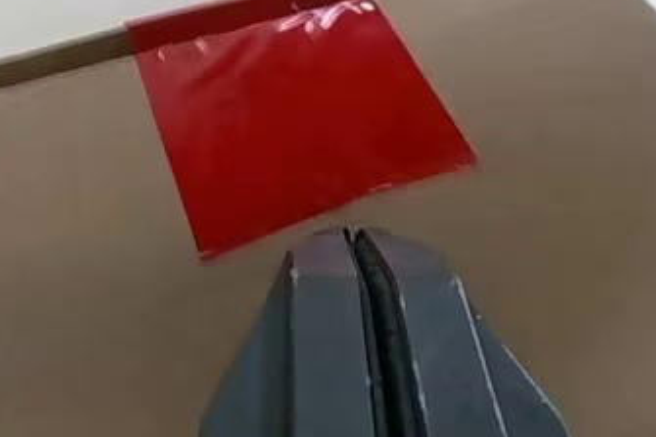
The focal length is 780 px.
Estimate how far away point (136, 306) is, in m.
0.107
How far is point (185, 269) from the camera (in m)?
0.111
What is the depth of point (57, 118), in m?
0.129
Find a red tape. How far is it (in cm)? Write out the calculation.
Position in the image: (292, 106)
Edge pixels: (169, 158), (420, 68)
Apparent span = √((420 − 169)² + (158 − 68)²) = 267 px
Real span ≈ 4.7 cm
Depth = focal length × real span ÷ apparent span = 780 × 4.7 ÷ 267 = 13.7 cm
